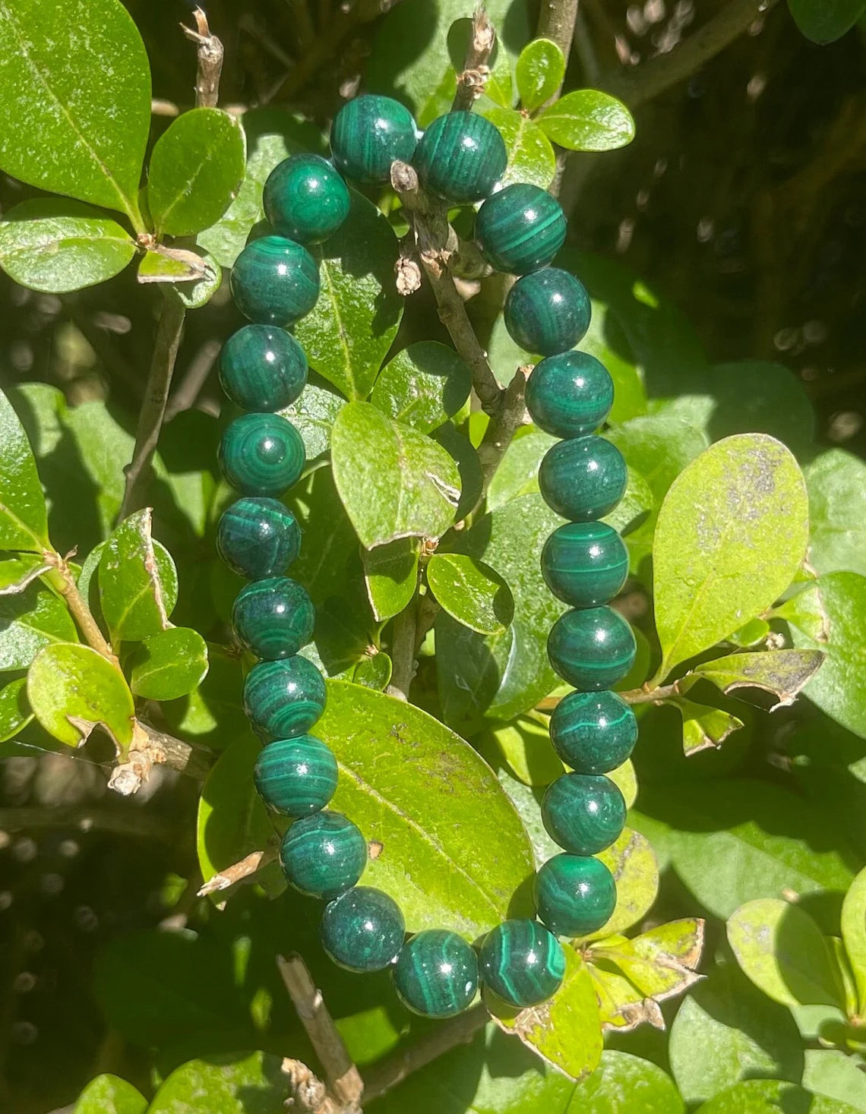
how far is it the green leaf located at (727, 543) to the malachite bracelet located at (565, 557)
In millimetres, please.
19 mm
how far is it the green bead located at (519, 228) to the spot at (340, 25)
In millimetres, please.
52 mm
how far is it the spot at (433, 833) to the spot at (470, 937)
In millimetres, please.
10 mm
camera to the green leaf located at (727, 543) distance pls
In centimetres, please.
15.7 cm
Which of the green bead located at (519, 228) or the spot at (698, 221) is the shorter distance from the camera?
the green bead located at (519, 228)
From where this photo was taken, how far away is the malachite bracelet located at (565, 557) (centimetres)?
14.8 cm
